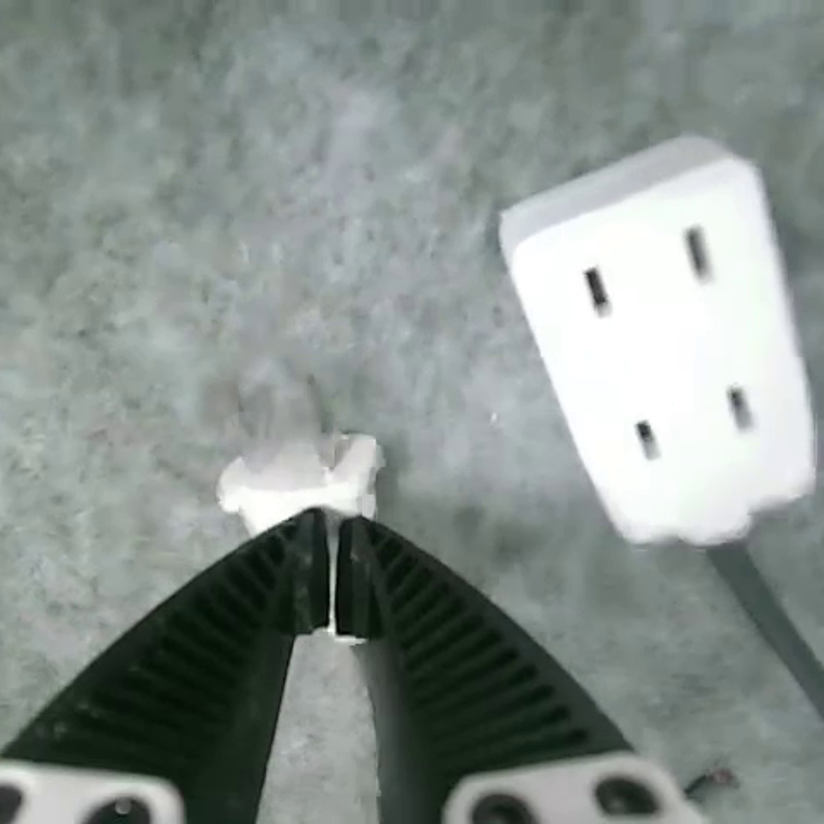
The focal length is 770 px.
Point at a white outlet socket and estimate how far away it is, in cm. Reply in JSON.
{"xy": [668, 344], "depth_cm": 9.8}
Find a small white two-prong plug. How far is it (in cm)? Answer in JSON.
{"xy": [299, 483], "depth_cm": 12.0}
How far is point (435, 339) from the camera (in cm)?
11.8
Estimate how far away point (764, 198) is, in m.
0.10
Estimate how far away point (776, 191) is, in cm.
10.5
